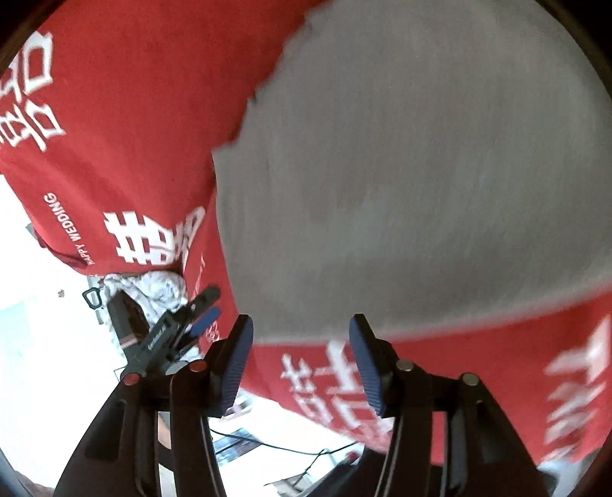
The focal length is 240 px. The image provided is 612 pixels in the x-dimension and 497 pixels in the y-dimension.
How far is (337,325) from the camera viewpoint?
0.184 m

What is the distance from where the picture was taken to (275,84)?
214 mm

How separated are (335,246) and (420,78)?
0.138 meters

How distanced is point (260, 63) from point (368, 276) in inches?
11.20

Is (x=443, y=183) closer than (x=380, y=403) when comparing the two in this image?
No

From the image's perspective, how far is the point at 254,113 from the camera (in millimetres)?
254

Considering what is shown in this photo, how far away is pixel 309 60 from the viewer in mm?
170

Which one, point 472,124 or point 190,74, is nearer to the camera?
point 472,124

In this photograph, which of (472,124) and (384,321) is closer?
(472,124)

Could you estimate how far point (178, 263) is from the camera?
29.90 inches

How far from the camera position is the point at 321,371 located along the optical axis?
226 millimetres

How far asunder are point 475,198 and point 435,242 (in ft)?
0.111

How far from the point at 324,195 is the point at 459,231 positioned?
111 mm

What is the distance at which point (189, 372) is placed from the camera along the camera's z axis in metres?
0.072

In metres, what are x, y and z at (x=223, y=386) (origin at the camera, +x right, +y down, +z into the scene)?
(-0.028, 0.045, 0.072)

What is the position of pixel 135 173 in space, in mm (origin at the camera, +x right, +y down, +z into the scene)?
(-308, -161, 335)

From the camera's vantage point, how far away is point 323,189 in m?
0.186

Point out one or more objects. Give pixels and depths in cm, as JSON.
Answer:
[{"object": "crumpled pale cloth", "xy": [153, 285], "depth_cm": 73.0}]
